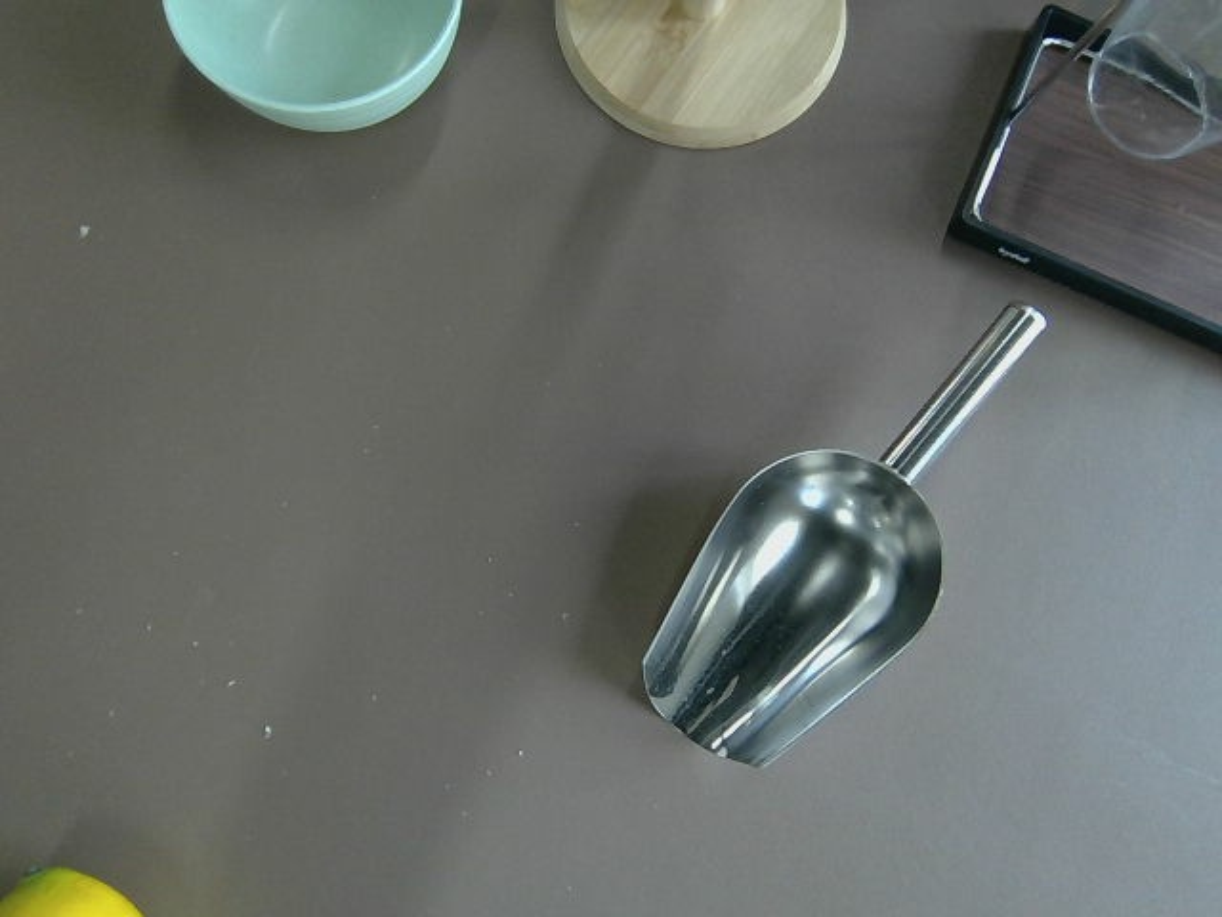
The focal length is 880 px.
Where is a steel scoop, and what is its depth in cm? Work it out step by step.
Location: (804, 604)
Endpoints: (774, 464), (940, 575)
Apparent size = sqrt((940 - 774)**2 + (575 - 464)**2) = 200 px
Real size ~ 8.4 cm
Distance = focal length * real size / apparent size = 880 * 8.4 / 200 = 37.0 cm
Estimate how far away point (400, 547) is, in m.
0.41
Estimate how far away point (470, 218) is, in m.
0.44
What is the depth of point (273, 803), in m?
0.39
